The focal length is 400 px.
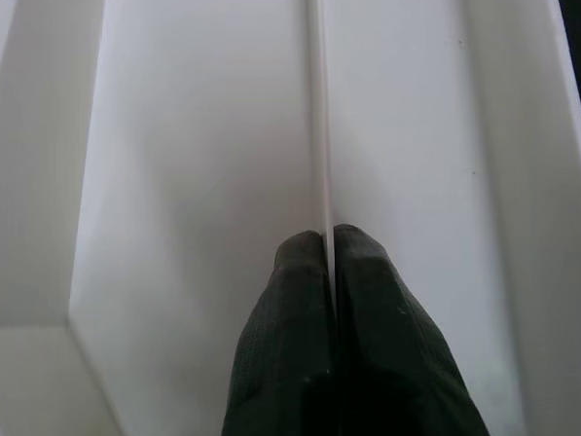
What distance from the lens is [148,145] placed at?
0.412ft

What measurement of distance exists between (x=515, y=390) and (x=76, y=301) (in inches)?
4.55

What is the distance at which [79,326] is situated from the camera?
111 mm

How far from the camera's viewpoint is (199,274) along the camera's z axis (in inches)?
4.31

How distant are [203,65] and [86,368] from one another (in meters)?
0.097

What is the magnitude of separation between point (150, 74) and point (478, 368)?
12.8 cm

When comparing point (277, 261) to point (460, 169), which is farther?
point (460, 169)

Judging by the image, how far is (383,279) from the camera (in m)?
0.068

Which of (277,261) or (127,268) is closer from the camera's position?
(277,261)

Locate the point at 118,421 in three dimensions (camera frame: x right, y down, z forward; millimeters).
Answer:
(-45, 53, 103)

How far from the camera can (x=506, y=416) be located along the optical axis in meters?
0.090

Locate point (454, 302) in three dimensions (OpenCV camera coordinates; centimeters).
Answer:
(4.2, 2.1, 10.1)

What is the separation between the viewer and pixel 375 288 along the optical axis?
6.6 cm

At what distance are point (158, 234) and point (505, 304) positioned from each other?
94mm

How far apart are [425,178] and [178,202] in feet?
0.232

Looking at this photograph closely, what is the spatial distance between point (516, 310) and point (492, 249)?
0.017 m

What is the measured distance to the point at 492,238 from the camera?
0.350 ft

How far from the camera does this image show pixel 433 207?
0.109 m

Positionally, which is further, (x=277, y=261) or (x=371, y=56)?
(x=371, y=56)

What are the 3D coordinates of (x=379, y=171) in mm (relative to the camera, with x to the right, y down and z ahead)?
(24, -13, 111)

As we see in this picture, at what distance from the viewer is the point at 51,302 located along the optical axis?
0.365 ft
